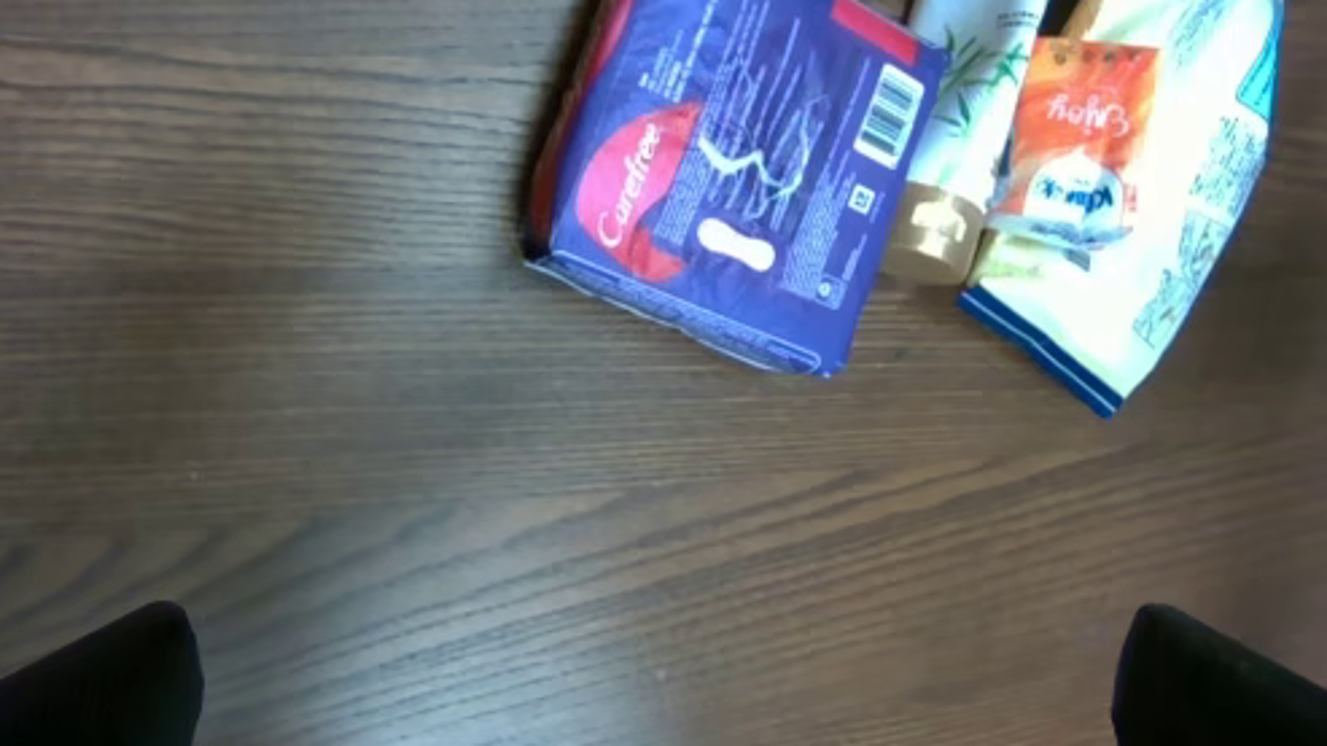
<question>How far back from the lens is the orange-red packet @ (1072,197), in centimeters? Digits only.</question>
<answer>32.0</answer>
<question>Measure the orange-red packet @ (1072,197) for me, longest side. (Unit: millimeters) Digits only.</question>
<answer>78</answer>
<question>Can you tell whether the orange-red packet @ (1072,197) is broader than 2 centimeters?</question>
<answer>yes</answer>
